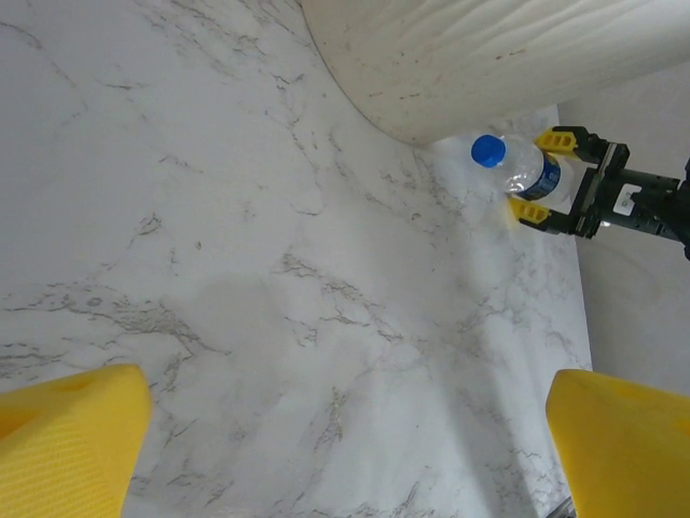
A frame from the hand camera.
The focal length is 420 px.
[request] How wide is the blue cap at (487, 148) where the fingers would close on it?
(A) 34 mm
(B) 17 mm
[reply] (A)
